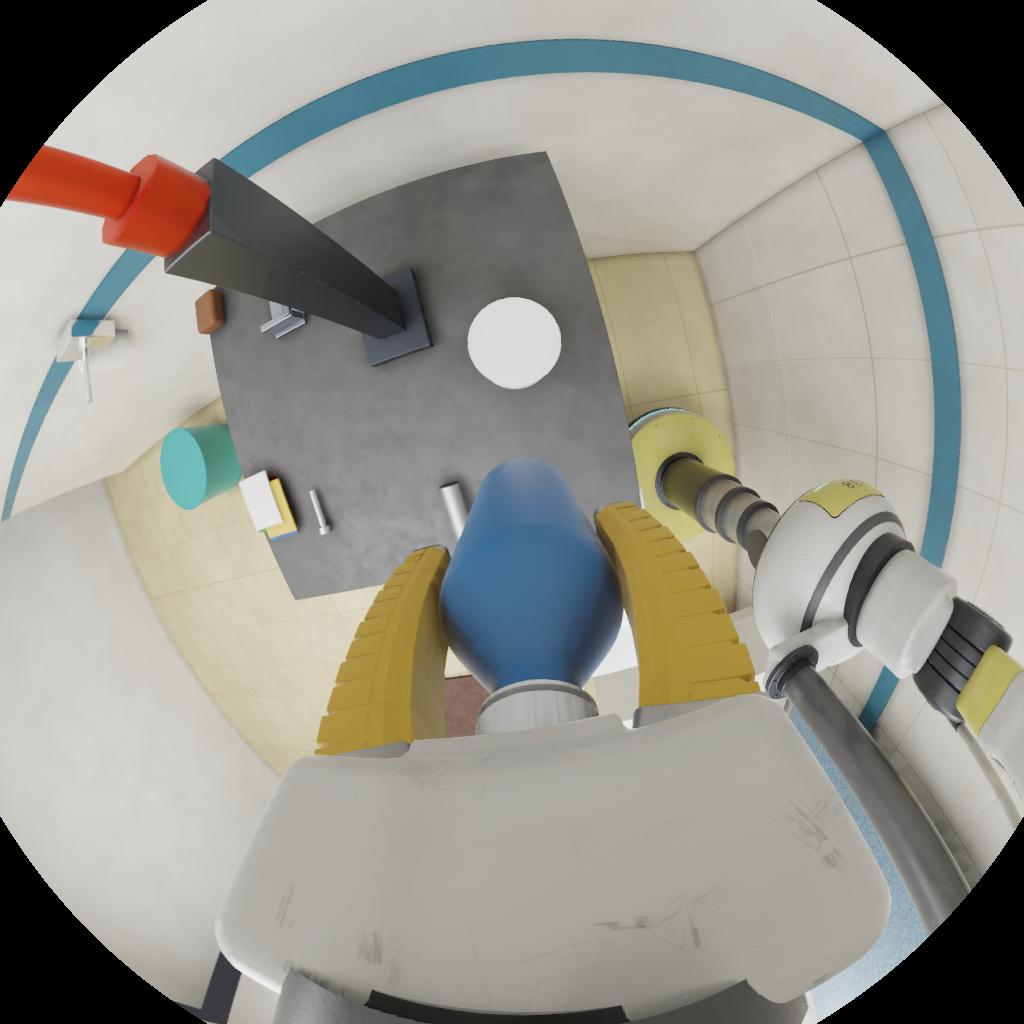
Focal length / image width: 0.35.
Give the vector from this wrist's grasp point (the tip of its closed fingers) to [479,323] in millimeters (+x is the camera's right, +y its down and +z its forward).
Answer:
(-41, -222, 180)

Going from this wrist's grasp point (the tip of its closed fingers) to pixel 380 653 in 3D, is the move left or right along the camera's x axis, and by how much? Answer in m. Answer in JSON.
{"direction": "left", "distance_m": 0.043}

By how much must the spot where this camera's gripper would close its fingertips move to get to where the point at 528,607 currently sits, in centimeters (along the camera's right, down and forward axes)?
(-0.1, 0.7, -6.6)

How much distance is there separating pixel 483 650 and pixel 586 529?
0.06 metres

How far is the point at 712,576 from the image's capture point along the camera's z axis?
1.50 meters

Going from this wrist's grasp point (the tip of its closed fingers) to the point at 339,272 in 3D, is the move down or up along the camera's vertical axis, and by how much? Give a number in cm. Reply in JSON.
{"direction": "up", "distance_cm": 22.2}

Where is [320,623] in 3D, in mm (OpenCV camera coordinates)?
(-987, 574, 1609)

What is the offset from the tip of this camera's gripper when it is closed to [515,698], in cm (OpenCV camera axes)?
(-0.5, 2.3, -9.2)

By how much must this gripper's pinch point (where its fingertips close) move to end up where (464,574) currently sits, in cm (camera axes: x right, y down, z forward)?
(-2.2, 0.0, -5.0)

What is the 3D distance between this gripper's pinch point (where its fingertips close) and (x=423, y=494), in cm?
37.2

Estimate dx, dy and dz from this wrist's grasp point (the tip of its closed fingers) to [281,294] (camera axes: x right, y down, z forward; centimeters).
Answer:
(-17.3, -17.7, 2.1)

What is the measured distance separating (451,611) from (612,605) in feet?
0.18

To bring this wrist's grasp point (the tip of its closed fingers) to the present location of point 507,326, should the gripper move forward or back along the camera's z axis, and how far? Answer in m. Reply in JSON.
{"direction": "forward", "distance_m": 0.181}

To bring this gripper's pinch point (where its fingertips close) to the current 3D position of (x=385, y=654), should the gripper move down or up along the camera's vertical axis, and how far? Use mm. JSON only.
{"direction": "down", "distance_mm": 19}

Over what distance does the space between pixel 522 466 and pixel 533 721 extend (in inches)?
6.84

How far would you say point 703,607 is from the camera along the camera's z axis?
7.5cm

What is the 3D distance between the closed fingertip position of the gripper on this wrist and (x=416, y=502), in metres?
0.38

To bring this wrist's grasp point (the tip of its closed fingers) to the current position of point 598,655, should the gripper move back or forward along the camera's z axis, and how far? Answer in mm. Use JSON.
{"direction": "back", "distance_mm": 62}

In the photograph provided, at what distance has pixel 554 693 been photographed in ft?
0.24

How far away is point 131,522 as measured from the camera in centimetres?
146.1
